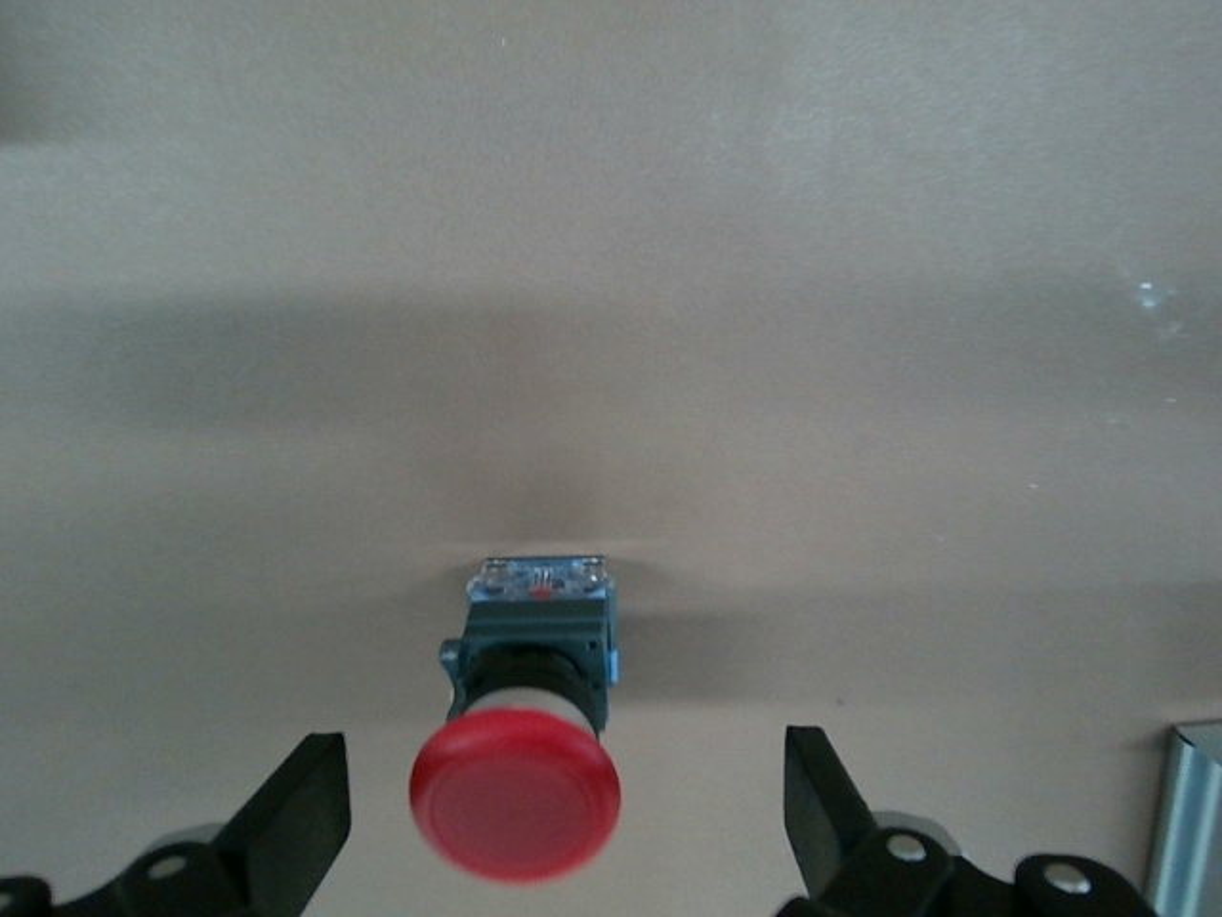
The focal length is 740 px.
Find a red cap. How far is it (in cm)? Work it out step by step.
Pixel: (516, 788)
Edge pixels: (411, 795), (619, 795)
Apparent size = 619 - 411 = 208 px
Actual size ~ 3.8 cm
Depth = focal length * actual size / apparent size = 740 * 3.8 / 208 = 13.5 cm
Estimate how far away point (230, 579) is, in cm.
19.8
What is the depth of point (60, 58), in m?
0.160
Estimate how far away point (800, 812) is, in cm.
13.6
